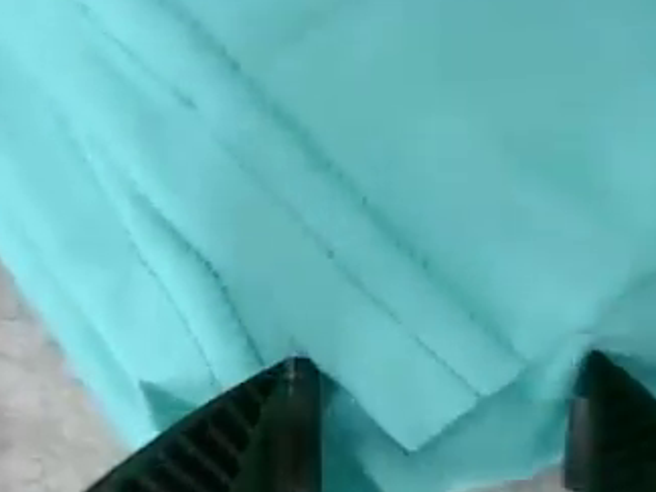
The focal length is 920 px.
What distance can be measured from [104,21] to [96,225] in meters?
0.03

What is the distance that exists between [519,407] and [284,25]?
0.197 ft

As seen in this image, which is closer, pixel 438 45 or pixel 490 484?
pixel 438 45

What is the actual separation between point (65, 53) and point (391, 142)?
0.04 m

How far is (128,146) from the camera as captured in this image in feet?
0.39

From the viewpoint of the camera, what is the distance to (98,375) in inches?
5.22

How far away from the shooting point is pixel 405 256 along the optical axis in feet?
0.39

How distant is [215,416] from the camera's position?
0.11m

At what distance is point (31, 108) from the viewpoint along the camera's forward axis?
117mm

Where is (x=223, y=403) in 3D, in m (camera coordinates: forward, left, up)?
(0.114, 0.013, -0.019)

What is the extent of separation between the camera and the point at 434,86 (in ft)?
0.36

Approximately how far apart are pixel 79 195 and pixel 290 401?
39 mm

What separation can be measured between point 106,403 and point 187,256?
2.8 cm

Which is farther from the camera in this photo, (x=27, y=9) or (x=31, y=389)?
(x=31, y=389)

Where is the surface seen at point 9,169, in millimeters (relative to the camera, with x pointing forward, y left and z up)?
(120, 41, 10)

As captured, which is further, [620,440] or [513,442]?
[513,442]

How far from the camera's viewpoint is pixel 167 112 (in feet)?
0.38

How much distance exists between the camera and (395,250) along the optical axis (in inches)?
4.73

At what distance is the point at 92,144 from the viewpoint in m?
0.12

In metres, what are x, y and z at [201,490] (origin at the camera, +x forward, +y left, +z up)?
(0.100, 0.014, -0.026)
